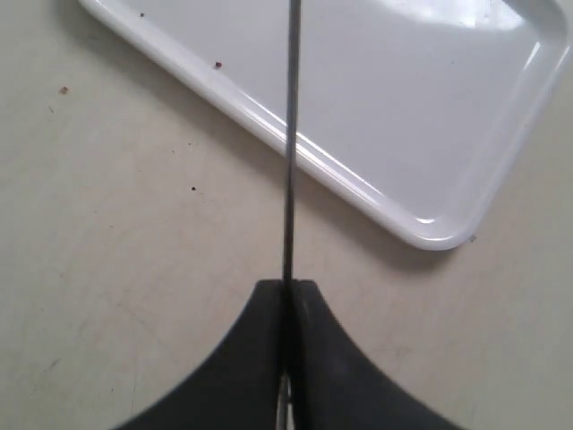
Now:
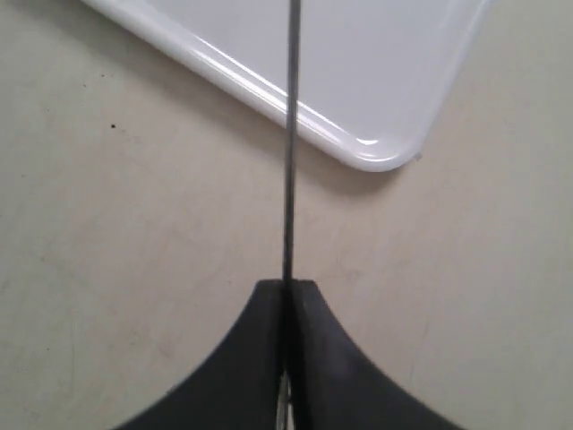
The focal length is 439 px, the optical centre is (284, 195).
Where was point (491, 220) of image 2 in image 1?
[544, 309]
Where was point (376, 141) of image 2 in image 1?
[432, 221]
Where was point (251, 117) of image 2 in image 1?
[315, 189]
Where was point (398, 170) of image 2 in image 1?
[453, 251]
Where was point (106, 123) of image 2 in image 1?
[188, 185]
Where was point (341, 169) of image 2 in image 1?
[397, 245]
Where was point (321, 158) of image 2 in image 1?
[379, 232]
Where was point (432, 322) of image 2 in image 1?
[481, 409]
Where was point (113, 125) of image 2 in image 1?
[193, 188]
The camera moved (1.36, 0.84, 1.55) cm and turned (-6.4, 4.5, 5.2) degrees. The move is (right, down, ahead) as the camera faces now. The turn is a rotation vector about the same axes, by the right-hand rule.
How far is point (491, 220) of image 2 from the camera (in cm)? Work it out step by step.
In image 1: (544, 309)
Lens distortion: small
Without the rotation = (544, 309) rotated by (6.4, -4.5, -5.2) degrees = (502, 233)
Disparity in y = 233 − 220 = 13 px
Pixels from centre = 233 − 195 = 38 px
Depth = (focal length × move down − pixels from centre × move ahead) ÷ disparity = (439 × 0.84 − 38 × 1.55) ÷ 13 = (368.76 − 58.9) ÷ 13 = 309.86 ÷ 13 = 23.8 cm
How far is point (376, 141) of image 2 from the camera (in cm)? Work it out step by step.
In image 1: (432, 221)
Lens distortion: small
Without the rotation = (432, 221) rotated by (6.4, -4.5, -5.2) degrees = (394, 160)
Disparity in y = 160 − 141 = 19 px
Pixels from centre = 160 − 195 = -35 px
Depth = (focal length × move down − pixels from centre × move ahead) ÷ disparity = (439 × 0.84 − (-35) × 1.55) ÷ 19 = (368.76 − (-54.25)) ÷ 19 = 423.01 ÷ 19 = 22.3 cm
